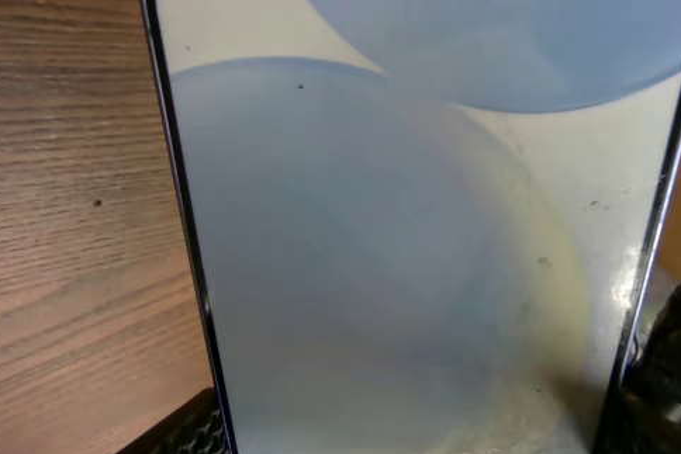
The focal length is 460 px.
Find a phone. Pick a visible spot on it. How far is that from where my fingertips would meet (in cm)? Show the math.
Where the fingertips would meet: at (392, 414), depth ≈ 9.5 cm
Phone: at (425, 144), depth ≈ 6.7 cm
Ahead = object depth - fingertip depth = 6.7 - 9.5 = -2.8 cm
Right of the fingertips ≈ 0.5 cm
Down from the fingertips ≈ -5.0 cm
Distance = √(ahead² + right² + down²) = √((-2.8)² + 0.5² + (-5.0)²) = 5.8 cm
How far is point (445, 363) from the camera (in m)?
0.082
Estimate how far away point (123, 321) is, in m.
0.225
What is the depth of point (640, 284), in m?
0.076
